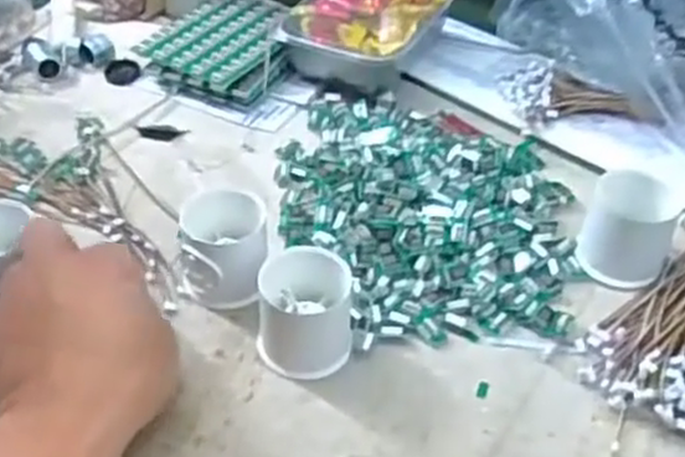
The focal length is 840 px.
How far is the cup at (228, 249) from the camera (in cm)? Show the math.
Opposite edges: (223, 188), (223, 310)
True size: about 7.3 cm
Size in pixels = 310 - 188 = 122 px
Distance = focal length * true size / size in pixels = 840 * 7.3 / 122 = 50.3 cm
